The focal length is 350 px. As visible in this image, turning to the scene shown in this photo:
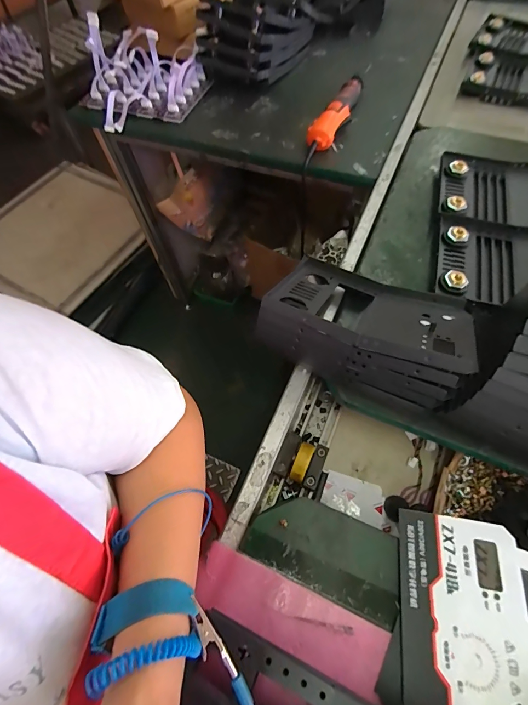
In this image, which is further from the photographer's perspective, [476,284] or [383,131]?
[383,131]

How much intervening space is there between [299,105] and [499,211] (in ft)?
1.455

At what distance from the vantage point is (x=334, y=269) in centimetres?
48.7

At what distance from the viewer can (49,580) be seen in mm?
191

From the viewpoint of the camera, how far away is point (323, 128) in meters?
0.629

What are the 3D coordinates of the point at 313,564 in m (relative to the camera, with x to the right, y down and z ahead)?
(0.048, 0.207, 0.341)

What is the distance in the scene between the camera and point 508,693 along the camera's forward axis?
28.1 cm

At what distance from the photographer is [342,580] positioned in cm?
33.5

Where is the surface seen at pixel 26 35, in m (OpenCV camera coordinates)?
(-1.332, -1.778, 1.958)

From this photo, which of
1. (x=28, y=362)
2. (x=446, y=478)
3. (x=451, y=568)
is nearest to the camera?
(x=28, y=362)

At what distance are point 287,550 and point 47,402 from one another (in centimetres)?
27.7

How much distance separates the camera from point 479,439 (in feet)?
1.235

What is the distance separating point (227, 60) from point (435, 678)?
3.279ft

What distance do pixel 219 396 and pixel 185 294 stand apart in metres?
0.435

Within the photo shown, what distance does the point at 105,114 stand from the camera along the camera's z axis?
0.740 m

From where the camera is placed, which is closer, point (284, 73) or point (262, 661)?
point (262, 661)

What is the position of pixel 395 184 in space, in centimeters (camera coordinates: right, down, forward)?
(22.1, -28.1, 58.5)

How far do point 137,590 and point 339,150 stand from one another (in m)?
0.690

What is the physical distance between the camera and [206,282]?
1.362 m

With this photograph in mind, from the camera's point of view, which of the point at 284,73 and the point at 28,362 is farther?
the point at 284,73

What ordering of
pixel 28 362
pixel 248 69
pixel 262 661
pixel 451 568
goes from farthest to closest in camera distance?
pixel 248 69
pixel 451 568
pixel 262 661
pixel 28 362

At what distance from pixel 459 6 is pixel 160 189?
3.040 feet

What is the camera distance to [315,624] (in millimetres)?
315
